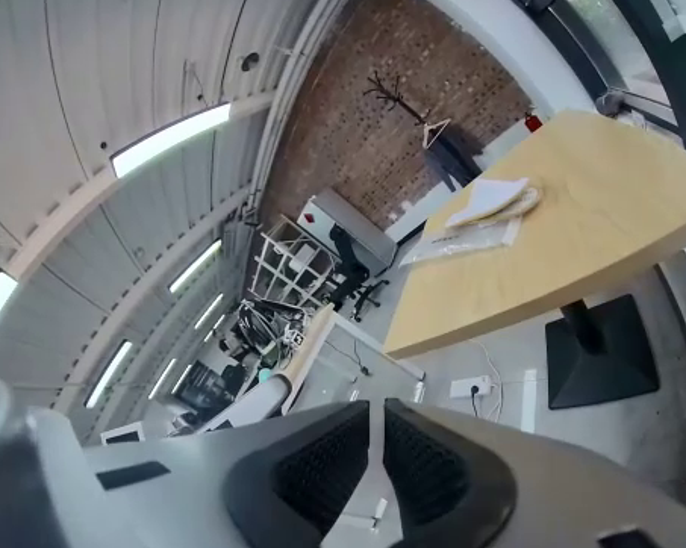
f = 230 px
1. Who is nearer to the camera, the footwear at column 494, row 209 or pixel column 315, row 129?
footwear at column 494, row 209
2. What's the range from the camera to pixel column 536, row 132 in meters? Just the number.
0.47
3. Please give distance of pixel column 300, row 194 from the footwear at column 494, row 209. Report lengths in meters. Just the number.
3.91
